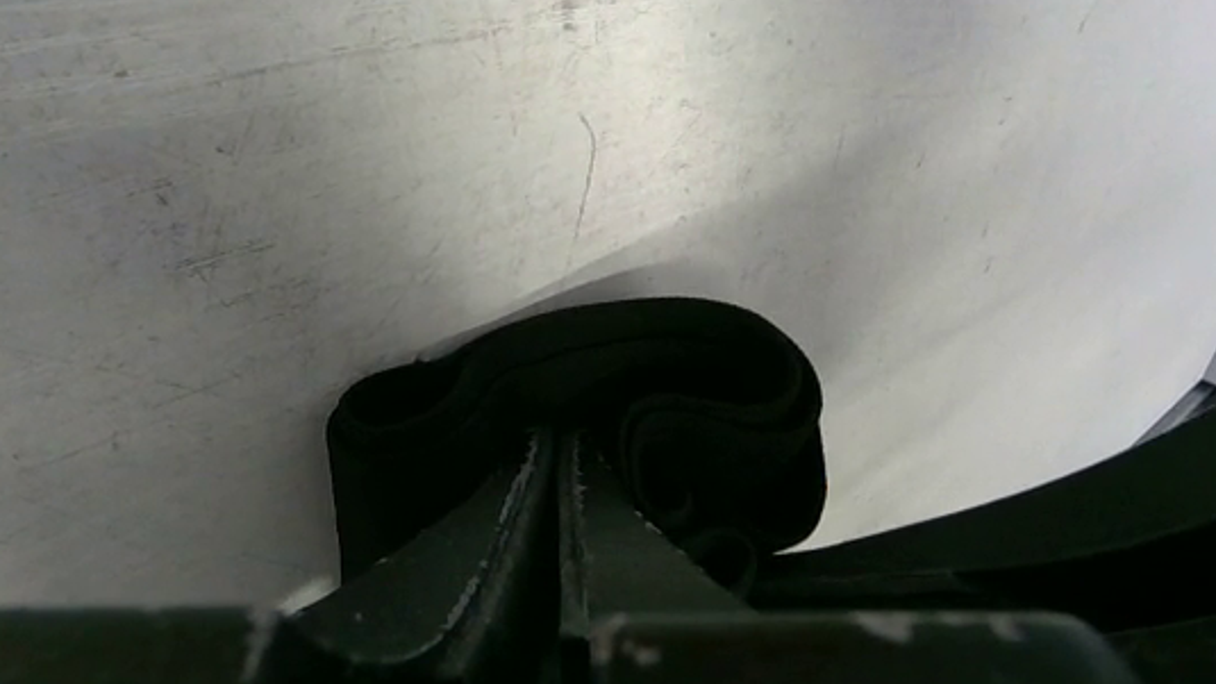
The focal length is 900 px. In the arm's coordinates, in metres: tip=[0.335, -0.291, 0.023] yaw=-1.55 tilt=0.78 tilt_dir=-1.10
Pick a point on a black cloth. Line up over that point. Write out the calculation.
Black cloth: pixel (696, 398)
Spot straight below the gripper: (526, 420)
Error right in the image ≈ 0.018 m
Error up in the image ≈ 0.008 m
Image right, in the arm's axes = (cos(yaw), sin(yaw)) = (cos(-1.55), sin(-1.55)) = (0.021, -1.000)
Image up, in the arm's axes = (-sin(yaw), cos(yaw)) = (1.000, 0.021)
Move = error right × image right + error up × image up = 0.018 × (0.021, -1.000) + 0.008 × (1.000, 0.021) = (0.008, -0.018) m
Target = tip + move = (0.335, -0.291) + (0.008, -0.018) = (0.343, -0.309) m
Length of the move = √(0.008² + (-0.018)²) = 0.01970 m
Lined up before the move (within 0.02 m)? 0.01970 < 0.02, so yes
